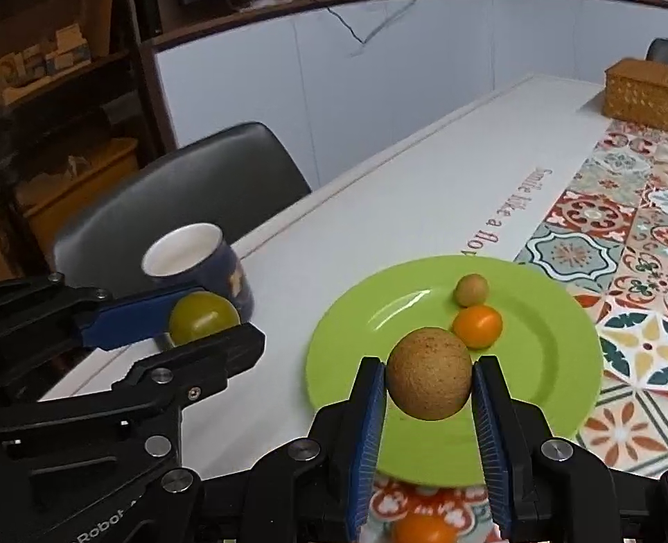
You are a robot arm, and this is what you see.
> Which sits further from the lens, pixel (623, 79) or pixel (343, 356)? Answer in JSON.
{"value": "pixel (623, 79)"}
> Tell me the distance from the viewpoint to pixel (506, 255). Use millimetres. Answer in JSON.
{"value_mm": 402}
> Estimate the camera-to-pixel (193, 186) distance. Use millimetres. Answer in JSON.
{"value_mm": 534}
